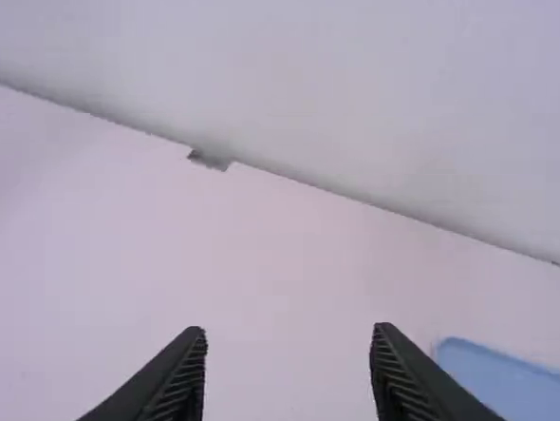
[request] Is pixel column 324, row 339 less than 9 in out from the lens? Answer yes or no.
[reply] no
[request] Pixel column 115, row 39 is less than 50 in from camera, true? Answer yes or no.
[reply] yes
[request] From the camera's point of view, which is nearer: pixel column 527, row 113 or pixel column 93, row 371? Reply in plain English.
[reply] Pixel column 93, row 371 is in front.
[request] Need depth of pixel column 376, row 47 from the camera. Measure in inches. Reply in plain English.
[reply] Its depth is about 17.3 in.
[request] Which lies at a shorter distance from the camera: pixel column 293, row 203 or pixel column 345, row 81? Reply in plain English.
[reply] I'd say pixel column 345, row 81.
